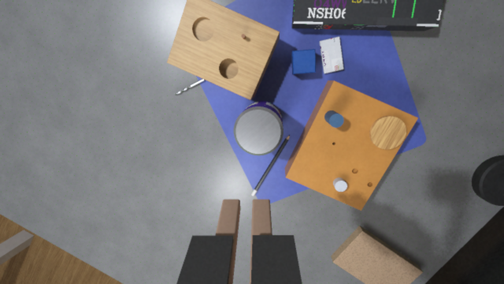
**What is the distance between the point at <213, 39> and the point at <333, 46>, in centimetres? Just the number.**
20

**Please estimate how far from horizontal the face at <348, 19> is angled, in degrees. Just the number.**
0

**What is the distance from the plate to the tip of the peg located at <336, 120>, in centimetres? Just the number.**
4

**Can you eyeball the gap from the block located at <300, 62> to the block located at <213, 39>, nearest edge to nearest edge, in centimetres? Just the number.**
3

